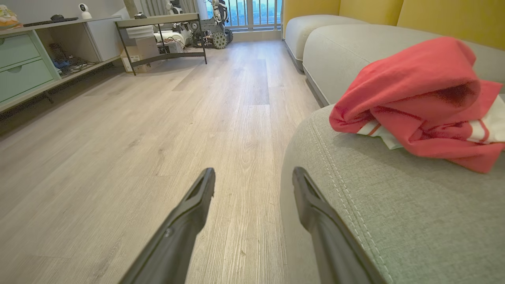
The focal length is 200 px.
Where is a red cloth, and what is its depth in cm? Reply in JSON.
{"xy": [418, 91], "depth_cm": 17.0}
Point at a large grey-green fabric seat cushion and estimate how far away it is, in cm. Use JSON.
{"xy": [419, 207], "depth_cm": 16.8}
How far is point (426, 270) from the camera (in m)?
0.14
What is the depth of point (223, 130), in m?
0.99
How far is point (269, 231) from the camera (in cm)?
53.9
